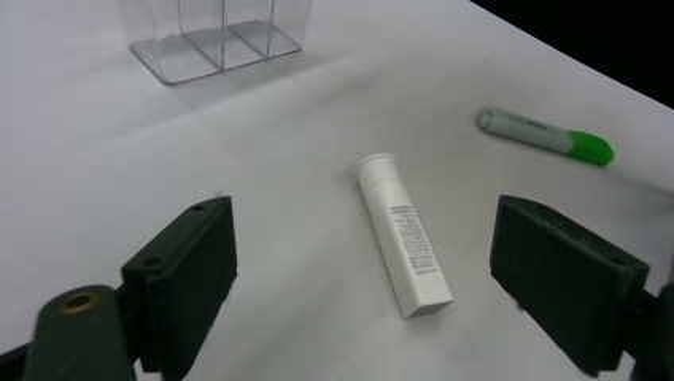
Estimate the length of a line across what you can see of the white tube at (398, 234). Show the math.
Real size ≈ 2.4 cm
Endpoints: (379, 241), (422, 227)
Size in the image = √((422 - 379)² + (241 - 227)²) = 45 px
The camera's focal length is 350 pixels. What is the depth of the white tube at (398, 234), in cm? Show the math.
Distance from the camera = focal length · real size / size in the image = 350 · 2.4 / 45 = 18.7 cm
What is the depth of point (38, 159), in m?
0.174
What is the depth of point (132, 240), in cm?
15.9
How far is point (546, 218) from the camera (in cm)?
8.3
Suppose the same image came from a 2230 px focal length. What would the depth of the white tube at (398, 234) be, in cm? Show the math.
Distance from the camera = focal length · real size / size in the image = 2230 · 2.4 / 45 = 118.9 cm
